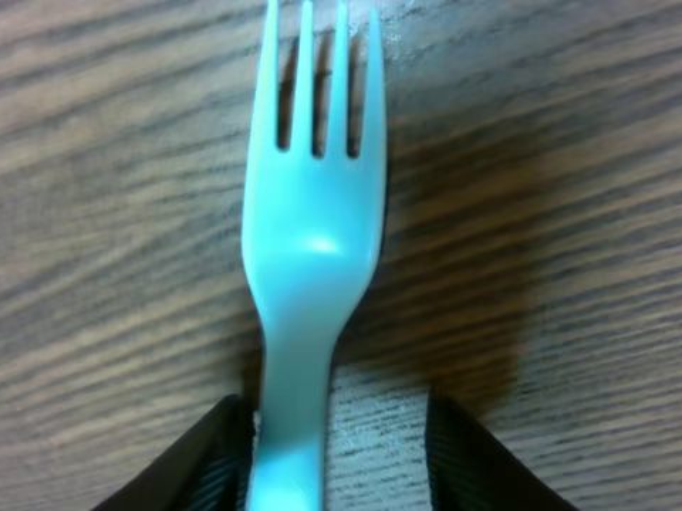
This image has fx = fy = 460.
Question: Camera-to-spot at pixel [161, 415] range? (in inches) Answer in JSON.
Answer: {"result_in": 4.1}

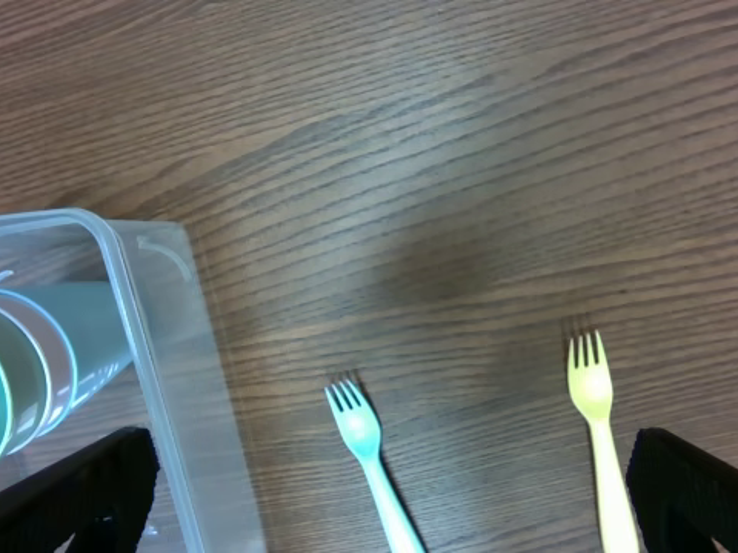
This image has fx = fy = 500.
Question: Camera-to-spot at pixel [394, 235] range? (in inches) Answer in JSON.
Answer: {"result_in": 11.9}

